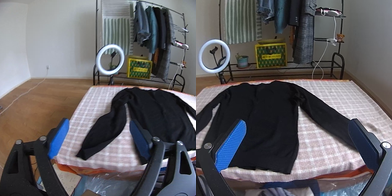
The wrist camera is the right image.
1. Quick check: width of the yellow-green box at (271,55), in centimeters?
Around 32.3 centimeters
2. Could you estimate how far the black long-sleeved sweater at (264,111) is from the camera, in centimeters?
Around 54.0 centimeters
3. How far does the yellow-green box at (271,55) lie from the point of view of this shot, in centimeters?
Around 121.6 centimeters
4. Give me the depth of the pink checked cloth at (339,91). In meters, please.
Around 0.735 meters
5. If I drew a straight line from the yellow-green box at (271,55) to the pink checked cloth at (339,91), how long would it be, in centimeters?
Around 79.7 centimeters
